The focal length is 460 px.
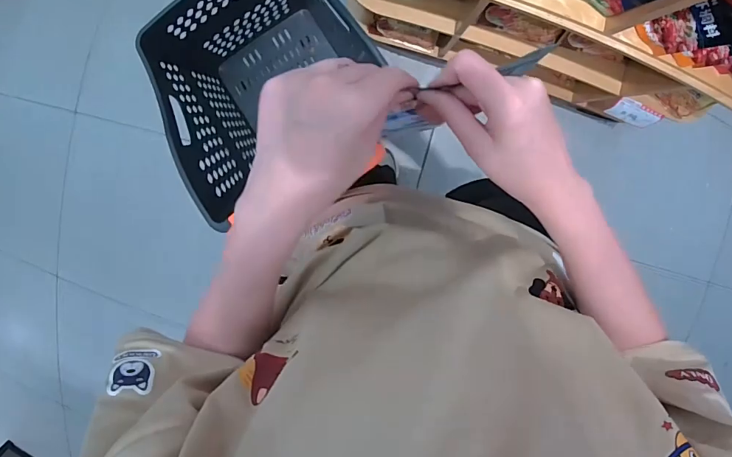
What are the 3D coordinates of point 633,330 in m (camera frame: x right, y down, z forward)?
(0.210, 0.084, 0.308)

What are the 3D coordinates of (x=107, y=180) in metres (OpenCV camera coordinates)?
(-0.977, -0.171, 1.499)

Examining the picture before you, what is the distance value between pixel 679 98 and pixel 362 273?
3.120 feet

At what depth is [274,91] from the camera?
0.244m

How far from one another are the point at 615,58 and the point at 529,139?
87.0 centimetres

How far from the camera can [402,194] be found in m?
0.447

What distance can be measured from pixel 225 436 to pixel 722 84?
94.6 centimetres

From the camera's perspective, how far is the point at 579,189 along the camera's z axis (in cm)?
28.4

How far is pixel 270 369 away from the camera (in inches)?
10.78

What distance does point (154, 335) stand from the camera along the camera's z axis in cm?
32.0

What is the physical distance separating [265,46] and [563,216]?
3.770 ft

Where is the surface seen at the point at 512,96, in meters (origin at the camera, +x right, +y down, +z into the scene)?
(0.081, -0.074, 0.238)

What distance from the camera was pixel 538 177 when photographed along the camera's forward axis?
0.868 feet

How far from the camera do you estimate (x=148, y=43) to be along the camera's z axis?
0.809 meters

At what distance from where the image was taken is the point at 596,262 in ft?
0.962

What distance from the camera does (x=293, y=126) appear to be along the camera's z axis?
237 millimetres
